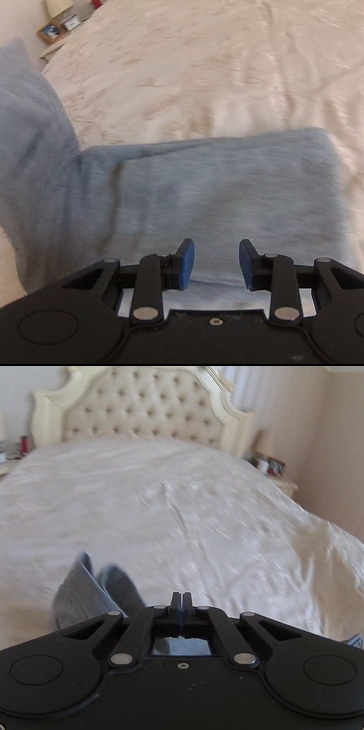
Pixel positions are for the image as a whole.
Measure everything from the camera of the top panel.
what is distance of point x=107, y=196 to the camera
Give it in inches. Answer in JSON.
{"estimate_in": 12}
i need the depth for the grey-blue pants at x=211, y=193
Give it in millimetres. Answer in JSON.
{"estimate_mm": 260}
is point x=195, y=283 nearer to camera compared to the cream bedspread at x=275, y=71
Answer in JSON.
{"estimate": true}
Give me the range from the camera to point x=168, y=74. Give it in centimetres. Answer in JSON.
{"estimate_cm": 41}
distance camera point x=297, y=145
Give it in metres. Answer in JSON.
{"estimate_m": 0.25}
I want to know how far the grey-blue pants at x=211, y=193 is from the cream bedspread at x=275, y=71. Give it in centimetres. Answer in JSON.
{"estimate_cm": 22}
